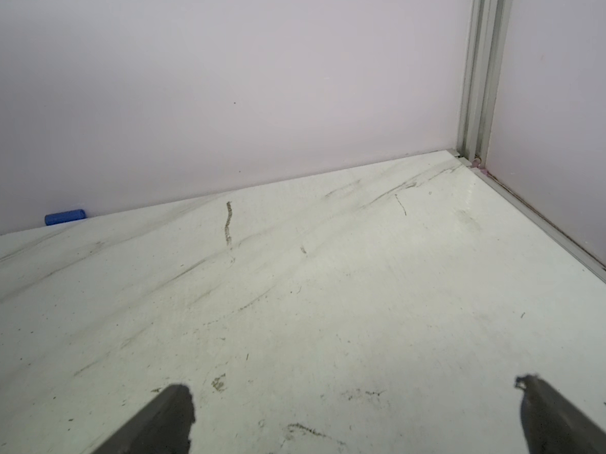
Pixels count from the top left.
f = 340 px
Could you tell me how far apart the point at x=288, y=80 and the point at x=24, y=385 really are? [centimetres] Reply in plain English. It comes to 32.0 centimeters.
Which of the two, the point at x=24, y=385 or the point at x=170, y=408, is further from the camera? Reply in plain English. The point at x=24, y=385, I'd say.
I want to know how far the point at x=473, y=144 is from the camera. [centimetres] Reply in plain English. The depth is 43.8 centimeters.
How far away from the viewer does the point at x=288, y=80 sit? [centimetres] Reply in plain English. 38.4 centimeters.
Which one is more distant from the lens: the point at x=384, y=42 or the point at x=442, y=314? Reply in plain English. The point at x=384, y=42, it's more distant.
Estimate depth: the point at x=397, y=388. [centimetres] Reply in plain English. Estimated at 20.4 centimeters.
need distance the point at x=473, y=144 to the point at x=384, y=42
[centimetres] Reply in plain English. Roughly 18.1 centimeters.
